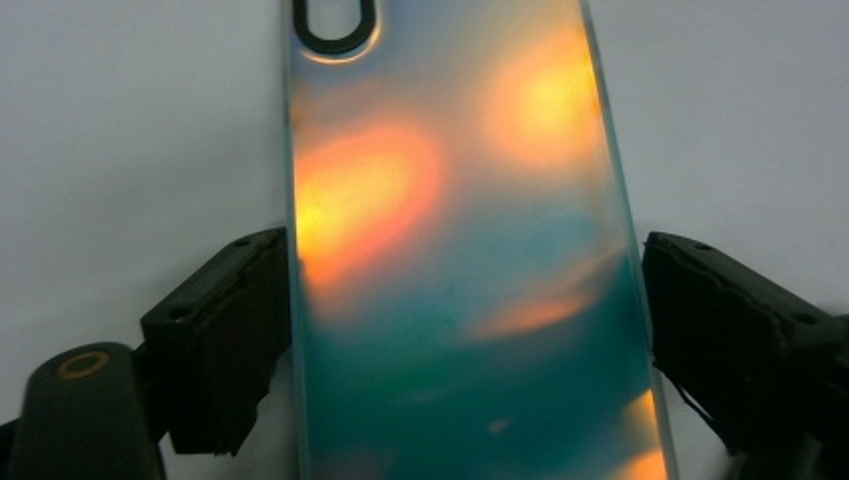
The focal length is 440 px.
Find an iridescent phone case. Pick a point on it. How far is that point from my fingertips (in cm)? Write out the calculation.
Where the fingertips would meet: at (461, 269), depth ≈ 11.4 cm
Iridescent phone case: at (461, 249), depth ≈ 8.8 cm
Ahead = object depth − fingertip depth = 8.8 − 11.4 = -2.6 cm
Right of the fingertips ≈ -0.2 cm
Down from the fingertips ≈ -0.6 cm
Total distance = √(ahead² + right² + down²) = √((-2.6)² + (-0.2)² + (-0.6)²) = 2.7 cm
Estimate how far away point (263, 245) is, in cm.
8.3
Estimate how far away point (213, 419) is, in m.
0.066
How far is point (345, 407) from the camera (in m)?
0.085
